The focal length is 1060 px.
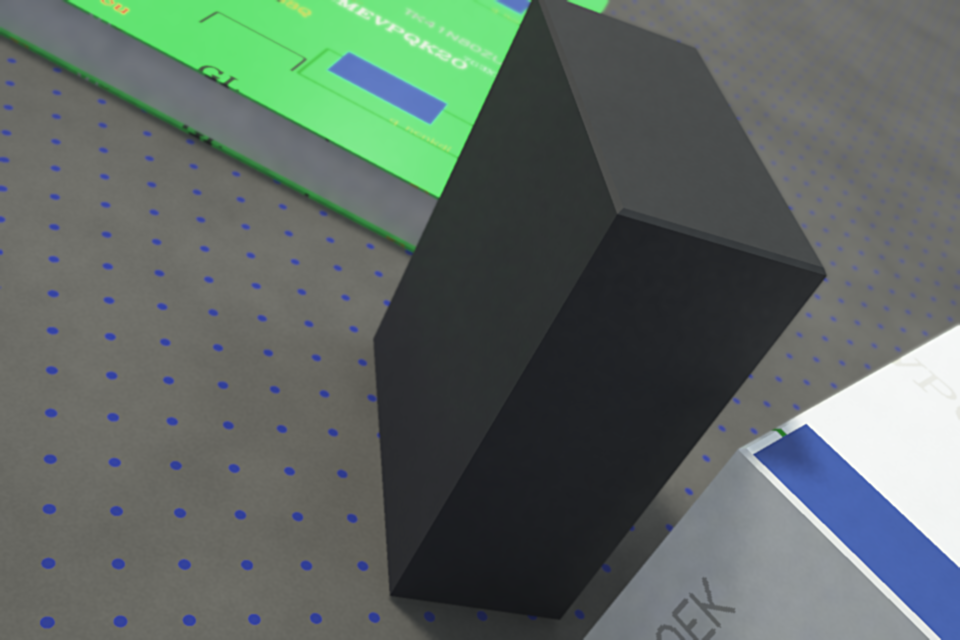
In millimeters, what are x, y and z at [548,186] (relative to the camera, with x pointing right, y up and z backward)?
(12, 23, -181)

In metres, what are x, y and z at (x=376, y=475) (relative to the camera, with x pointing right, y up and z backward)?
(-0.023, -0.034, -0.233)

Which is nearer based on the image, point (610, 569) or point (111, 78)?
point (610, 569)

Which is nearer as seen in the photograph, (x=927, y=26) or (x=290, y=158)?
(x=290, y=158)

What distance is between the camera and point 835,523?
0.170 metres

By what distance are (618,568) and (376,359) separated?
0.249ft

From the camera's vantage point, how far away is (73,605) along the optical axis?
0.599ft

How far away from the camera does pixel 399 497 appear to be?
218mm

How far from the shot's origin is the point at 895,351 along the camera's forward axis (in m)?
0.379

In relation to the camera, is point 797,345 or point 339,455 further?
point 797,345

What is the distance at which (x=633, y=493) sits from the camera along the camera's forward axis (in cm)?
19.7

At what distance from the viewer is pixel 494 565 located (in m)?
0.207

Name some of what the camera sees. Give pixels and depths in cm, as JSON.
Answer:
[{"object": "box", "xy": [574, 313], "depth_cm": 16.6}]

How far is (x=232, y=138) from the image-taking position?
11.88 inches

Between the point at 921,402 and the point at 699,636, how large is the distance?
67 mm

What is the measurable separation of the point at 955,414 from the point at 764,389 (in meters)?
0.111

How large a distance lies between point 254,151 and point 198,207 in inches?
1.22

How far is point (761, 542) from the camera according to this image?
0.579 ft
